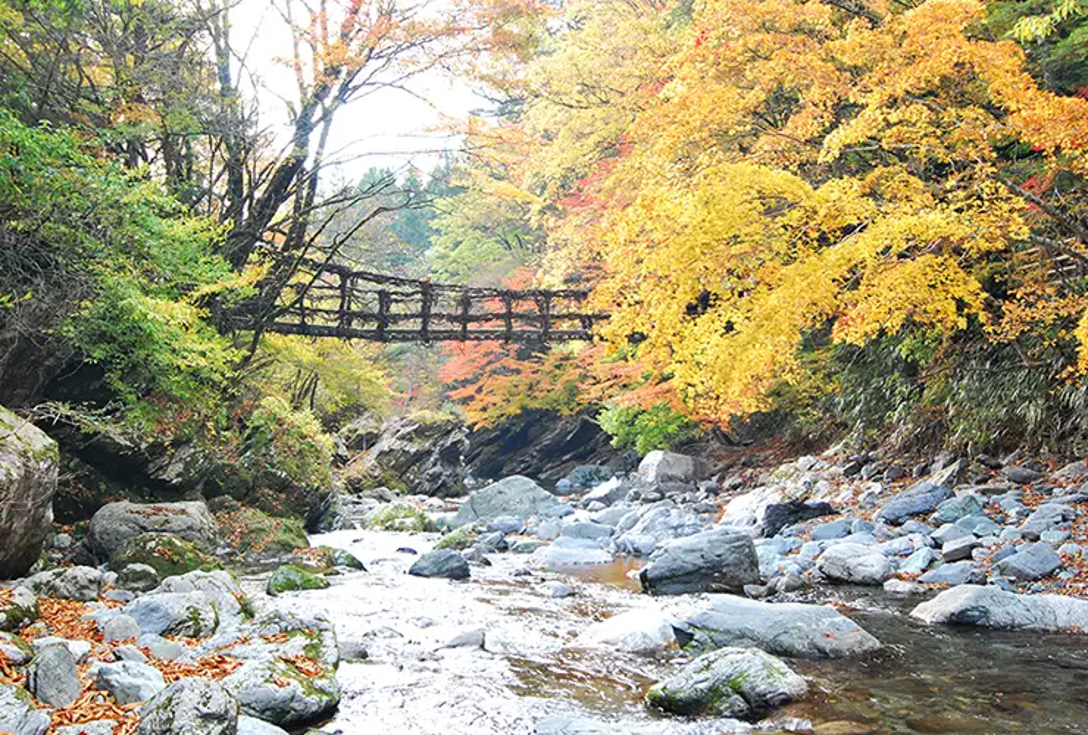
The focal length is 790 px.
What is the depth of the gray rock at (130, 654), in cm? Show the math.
Endpoints: (112, 652), (145, 655)
Physical span ≈ 18.5 cm
Span in the image = √((145 − 112)² + (655 − 652)²) = 33 px
Depth = focal length × physical span / span in the image = 790 × 18.5 / 33 = 442.9 cm
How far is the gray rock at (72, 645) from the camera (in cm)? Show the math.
Endpoints: (32, 642), (89, 654)
Physical span ≈ 32.7 cm
Span in the image = √((89 − 32)² + (654 − 642)²) = 58 px
Depth = focal length × physical span / span in the image = 790 × 32.7 / 58 = 445.4 cm
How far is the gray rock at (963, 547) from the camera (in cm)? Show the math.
Endpoints: (940, 554), (981, 544)
Physical span ≈ 39.6 cm
Span in the image = √((981 − 940)² + (554 − 544)²) = 42 px
Depth = focal length × physical span / span in the image = 790 × 39.6 / 42 = 744.9 cm
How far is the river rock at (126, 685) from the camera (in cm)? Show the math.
Endpoints: (95, 684), (163, 677)
Physical span ≈ 33.9 cm
Span in the image = √((163 − 95)² + (684 − 677)²) = 68 px
Depth = focal length × physical span / span in the image = 790 × 33.9 / 68 = 393.8 cm
